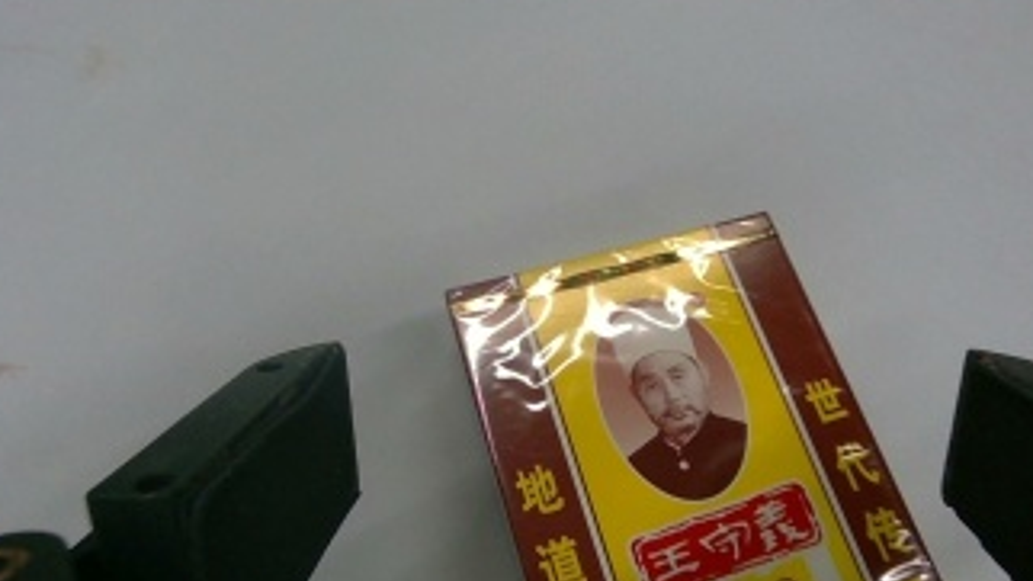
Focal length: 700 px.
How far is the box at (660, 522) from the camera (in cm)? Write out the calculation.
Actual size ≈ 5.7 cm
Edge pixels: (520, 562), (882, 459)
Size in pixels = √((882 − 520)² + (562 − 459)²) = 376 px
Distance from the camera = focal length × actual size / size in pixels = 700 × 5.7 / 376 = 10.6 cm
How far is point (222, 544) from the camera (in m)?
0.065
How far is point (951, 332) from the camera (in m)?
0.144
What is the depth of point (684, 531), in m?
0.101
